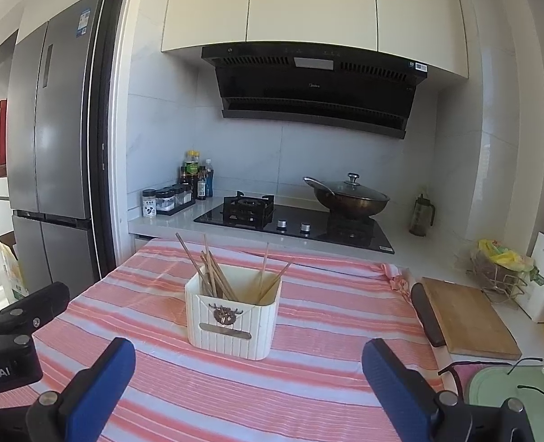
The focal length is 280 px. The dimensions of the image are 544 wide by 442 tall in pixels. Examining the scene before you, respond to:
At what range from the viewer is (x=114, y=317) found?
513mm

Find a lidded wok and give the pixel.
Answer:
(351, 198)

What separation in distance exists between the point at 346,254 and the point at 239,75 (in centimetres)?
90.3

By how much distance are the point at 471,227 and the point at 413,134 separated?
61.3 centimetres

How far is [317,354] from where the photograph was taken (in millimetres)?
493

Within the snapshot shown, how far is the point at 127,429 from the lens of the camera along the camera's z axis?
273 millimetres

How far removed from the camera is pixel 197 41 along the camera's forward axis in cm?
95.3

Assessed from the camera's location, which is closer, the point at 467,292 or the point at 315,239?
the point at 467,292

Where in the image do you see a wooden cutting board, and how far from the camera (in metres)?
[469,320], 0.500 metres

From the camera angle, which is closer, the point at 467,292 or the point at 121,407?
the point at 121,407

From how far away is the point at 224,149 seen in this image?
144.6 centimetres

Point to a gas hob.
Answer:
[297, 223]

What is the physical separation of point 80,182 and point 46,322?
1.075 m

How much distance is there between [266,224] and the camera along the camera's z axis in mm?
1068

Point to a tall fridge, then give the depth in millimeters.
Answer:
[59,126], 888 millimeters

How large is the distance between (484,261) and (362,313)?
504mm

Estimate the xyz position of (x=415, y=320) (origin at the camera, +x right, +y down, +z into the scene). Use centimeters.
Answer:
(38.2, 24.4, 61.9)

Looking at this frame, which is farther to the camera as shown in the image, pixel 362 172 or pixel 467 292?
pixel 362 172

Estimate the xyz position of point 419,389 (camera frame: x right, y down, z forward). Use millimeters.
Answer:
(54, 57, 74)

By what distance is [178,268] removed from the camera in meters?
0.770

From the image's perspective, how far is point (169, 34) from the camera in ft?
3.156
